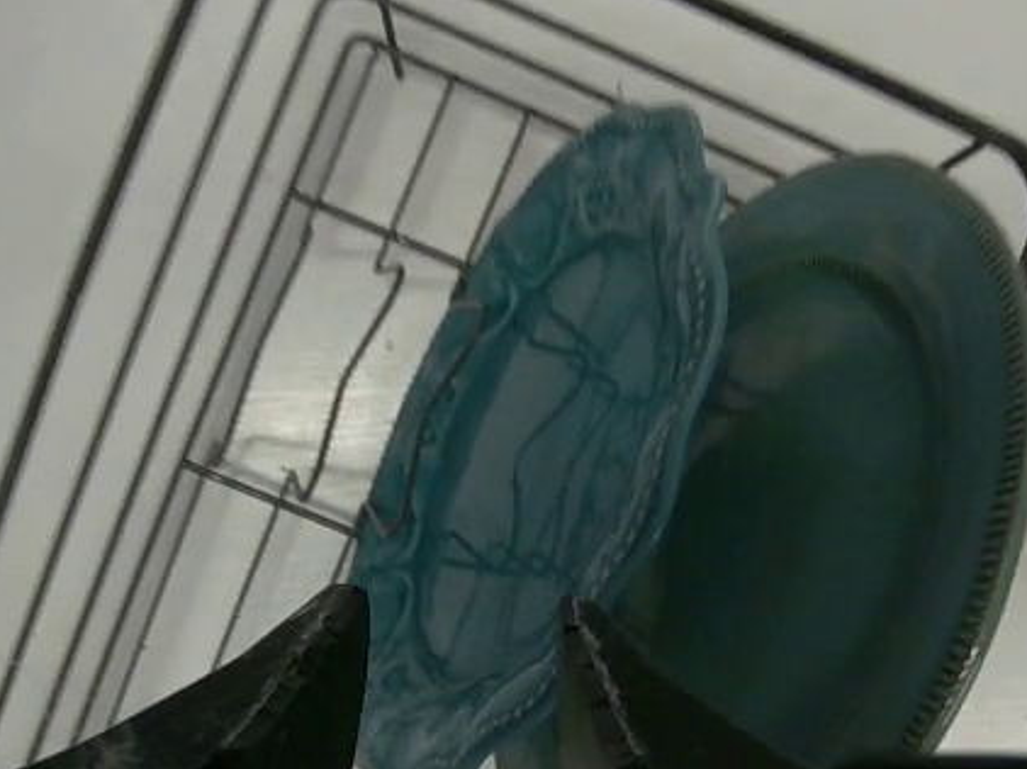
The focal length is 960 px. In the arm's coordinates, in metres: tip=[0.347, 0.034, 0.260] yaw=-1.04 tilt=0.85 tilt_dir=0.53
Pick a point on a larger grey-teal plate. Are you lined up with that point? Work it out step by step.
Larger grey-teal plate: at (821, 590)
Where the gripper would land, going straight down: (481, 527)
Offset right in the picture: about 0.082 m
Offset up in the picture: about -0.005 m
Picture right, in the arm's axes = (cos(yaw), sin(yaw)) = (cos(-1.04), sin(-1.04)) = (0.506, -0.862)
Picture up, in the arm's axes = (-sin(yaw), cos(yaw)) = (0.862, 0.506)
Move = offset right * picture right + offset up * picture up = 0.082 * (0.506, -0.862) + (-0.005) * (0.862, 0.506) = (0.037, -0.073) m
Target = tip + move = (0.347, 0.034) + (0.037, -0.073) = (0.384, -0.039) m
Distance to move = sqrt(0.037^2 + (-0.073)^2) = 0.082 m
Lined up (within 0.02 m)? 0.082 >= 0.02, so no
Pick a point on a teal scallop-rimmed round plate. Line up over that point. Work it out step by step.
Teal scallop-rimmed round plate: at (556, 351)
Where the gripper would land, going straight down: (481, 527)
Offset right in the picture: about 0.023 m
Offset up in the picture: about 0.059 m
Picture right, in the arm's axes = (cos(yaw), sin(yaw)) = (cos(-1.04), sin(-1.04)) = (0.506, -0.862)
Picture up, in the arm's axes = (-sin(yaw), cos(yaw)) = (0.862, 0.506)
Move = offset right * picture right + offset up * picture up = 0.023 * (0.506, -0.862) + 0.059 * (0.862, 0.506) = (0.062, 0.010) m
Target = tip + move = (0.347, 0.034) + (0.062, 0.010) = (0.409, 0.044) m
Distance to move = sqrt(0.062^2 + 0.010^2) = 0.063 m
Lined up to begin with (within 0.02 m)? 0.063 >= 0.02, so no
